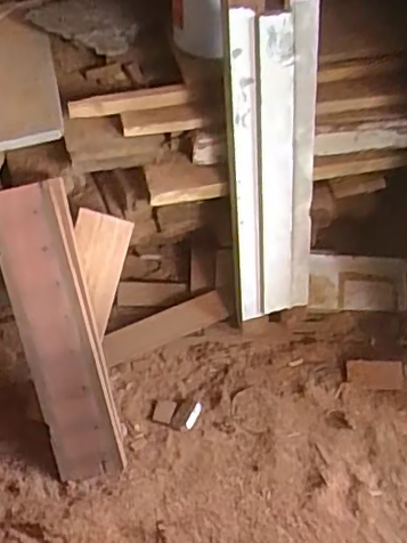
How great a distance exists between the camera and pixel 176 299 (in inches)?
59.85

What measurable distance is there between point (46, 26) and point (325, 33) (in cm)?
54.6

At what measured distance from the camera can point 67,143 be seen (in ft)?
4.117

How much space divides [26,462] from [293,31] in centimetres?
95.1

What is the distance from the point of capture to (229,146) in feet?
3.968

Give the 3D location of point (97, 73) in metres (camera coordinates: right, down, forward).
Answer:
(-0.214, -0.395, 1.355)

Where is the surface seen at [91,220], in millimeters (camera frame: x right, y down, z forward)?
(-217, -98, 1290)

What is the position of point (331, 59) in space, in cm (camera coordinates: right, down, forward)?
(23.8, -39.5, 128.7)

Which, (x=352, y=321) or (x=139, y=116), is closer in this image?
(x=139, y=116)

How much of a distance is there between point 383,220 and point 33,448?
905 millimetres

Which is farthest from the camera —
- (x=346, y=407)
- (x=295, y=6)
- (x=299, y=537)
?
(x=346, y=407)

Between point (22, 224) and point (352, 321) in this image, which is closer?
point (22, 224)

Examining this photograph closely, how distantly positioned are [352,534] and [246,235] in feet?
1.950

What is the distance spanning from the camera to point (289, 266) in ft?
4.425

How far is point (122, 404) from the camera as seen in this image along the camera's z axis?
4.591ft

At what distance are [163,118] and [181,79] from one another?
0.093 meters

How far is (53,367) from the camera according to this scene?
124.9 cm

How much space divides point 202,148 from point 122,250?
0.248m

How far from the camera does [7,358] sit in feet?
4.762

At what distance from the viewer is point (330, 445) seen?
4.383 feet

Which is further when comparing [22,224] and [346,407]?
[346,407]

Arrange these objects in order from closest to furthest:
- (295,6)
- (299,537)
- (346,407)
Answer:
(295,6)
(299,537)
(346,407)

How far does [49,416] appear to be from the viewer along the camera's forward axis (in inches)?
50.79
